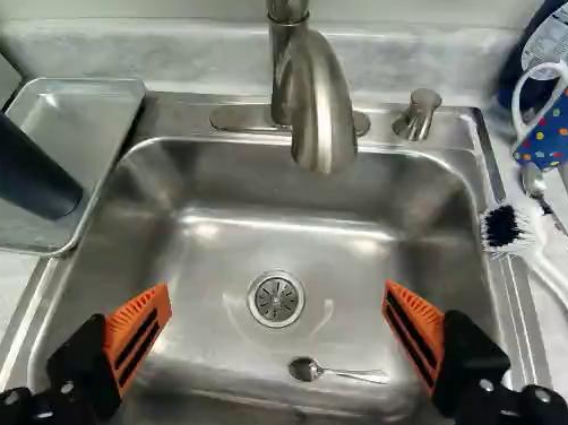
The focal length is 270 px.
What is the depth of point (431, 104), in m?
0.373
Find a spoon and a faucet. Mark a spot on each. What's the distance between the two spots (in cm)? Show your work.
Spoon: at (304, 369), depth ≈ 48.4 cm
Faucet: at (310, 92), depth ≈ 19.7 cm
Difference in the image plane ≈ 35.4 cm
Depth difference = 48.4 - 19.7 = 28.7 cm
Distance = sqrt(difference in the image plane^2 + depth difference^2) = sqrt(35.4^2 + 28.7^2) = 45.6 cm
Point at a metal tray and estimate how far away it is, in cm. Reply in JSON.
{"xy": [78, 119], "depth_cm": 47.5}
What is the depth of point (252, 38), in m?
0.416
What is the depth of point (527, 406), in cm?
9.8
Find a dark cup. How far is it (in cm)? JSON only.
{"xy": [16, 167], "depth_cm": 30.3}
